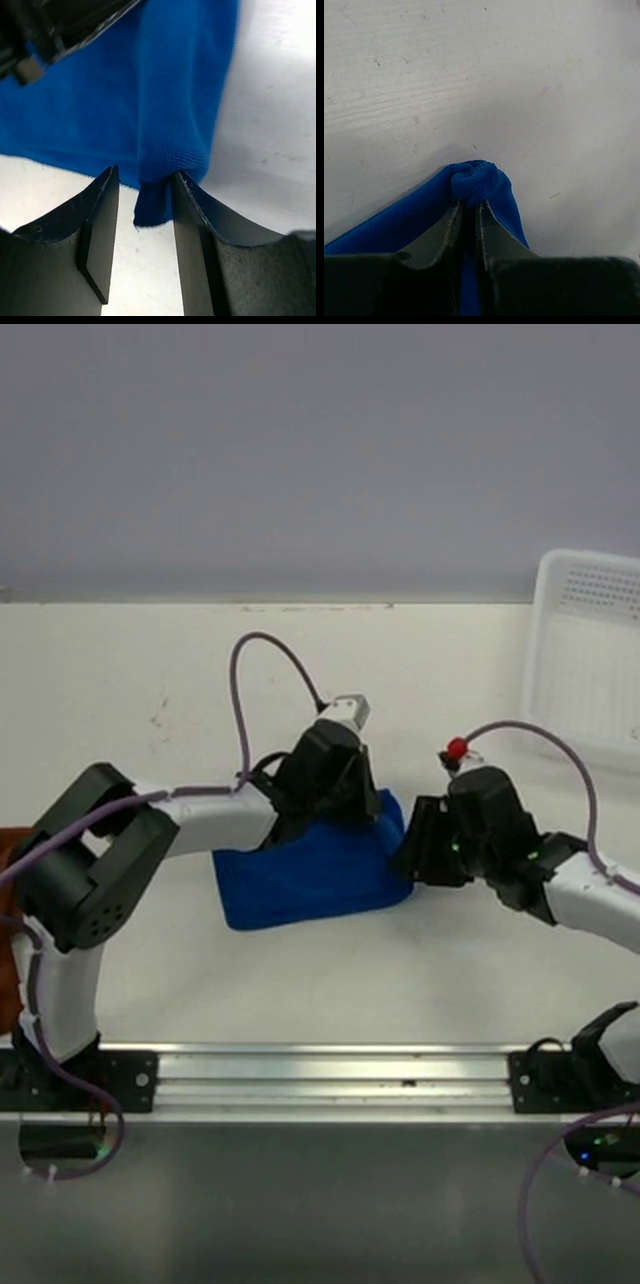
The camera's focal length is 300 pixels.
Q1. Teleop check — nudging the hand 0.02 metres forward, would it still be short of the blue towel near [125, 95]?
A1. yes

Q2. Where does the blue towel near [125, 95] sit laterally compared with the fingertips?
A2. left by 0.012 metres

